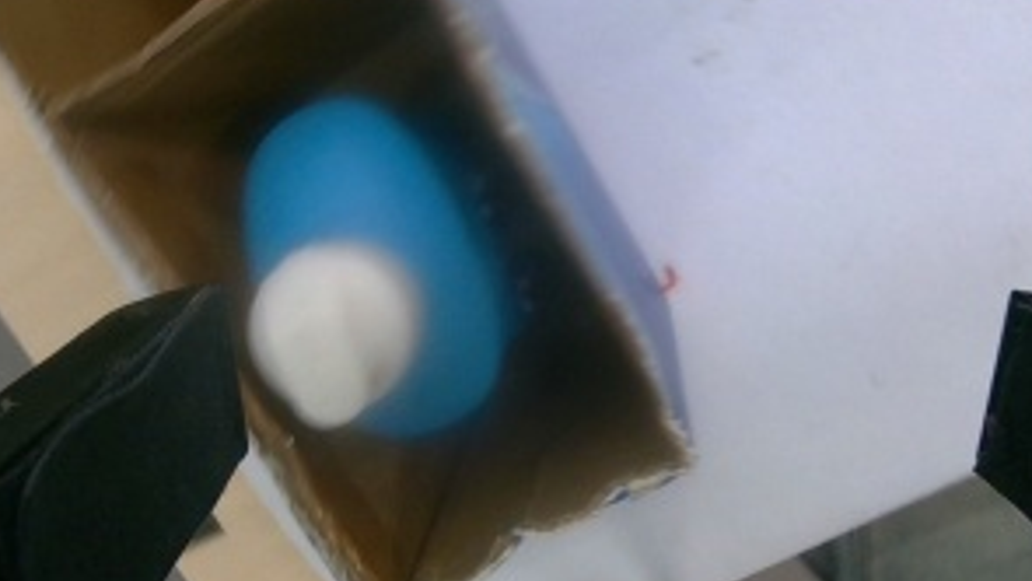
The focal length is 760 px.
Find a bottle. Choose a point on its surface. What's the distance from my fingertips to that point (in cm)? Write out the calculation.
Where the fingertips would meet: at (597, 307), depth ≈ 11.4 cm
Bottle: at (386, 271), depth ≈ 15.2 cm
Forward = object depth - fingertip depth = 15.2 - 11.4 = 3.8 cm
Right of the fingertips ≈ -3.9 cm
Down from the fingertips ≈ -0.5 cm
Total distance = √(forward² + right² + down²) = √(3.8² + (-3.9)² + (-0.5)²) = 5.5 cm
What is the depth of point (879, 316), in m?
0.33
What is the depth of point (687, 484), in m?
0.35
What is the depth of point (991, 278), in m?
0.32
